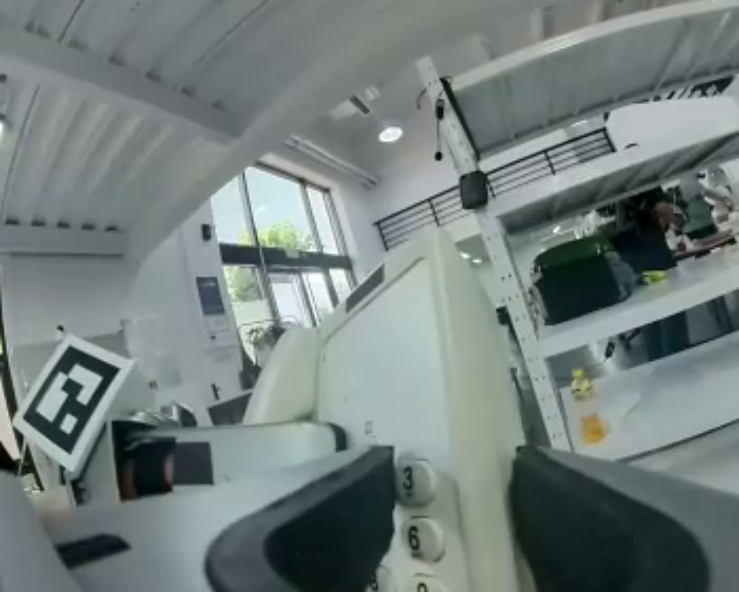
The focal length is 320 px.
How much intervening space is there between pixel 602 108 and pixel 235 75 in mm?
2074

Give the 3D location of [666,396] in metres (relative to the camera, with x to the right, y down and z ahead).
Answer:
(0.971, 0.353, 0.747)

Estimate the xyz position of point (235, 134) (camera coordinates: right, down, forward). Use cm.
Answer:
(-96.7, -109.8, 208.8)

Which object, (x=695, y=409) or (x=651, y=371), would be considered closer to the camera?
(x=695, y=409)

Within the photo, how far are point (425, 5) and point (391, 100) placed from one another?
4944 mm

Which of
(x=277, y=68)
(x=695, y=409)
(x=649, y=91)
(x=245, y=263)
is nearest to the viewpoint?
(x=695, y=409)

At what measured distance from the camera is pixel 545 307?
951 millimetres

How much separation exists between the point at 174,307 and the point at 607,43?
4100 mm

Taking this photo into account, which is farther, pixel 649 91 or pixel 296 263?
pixel 296 263

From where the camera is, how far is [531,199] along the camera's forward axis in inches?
30.53

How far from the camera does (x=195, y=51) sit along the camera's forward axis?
1478mm

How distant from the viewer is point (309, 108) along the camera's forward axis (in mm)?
1897

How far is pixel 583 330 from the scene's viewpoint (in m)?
0.719

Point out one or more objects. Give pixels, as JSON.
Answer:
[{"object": "number keys", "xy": [414, 588]}]

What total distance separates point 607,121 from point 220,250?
7563 mm

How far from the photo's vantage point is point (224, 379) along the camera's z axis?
11.968 feet

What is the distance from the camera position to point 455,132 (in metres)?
0.864

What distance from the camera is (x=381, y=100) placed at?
18.721 ft
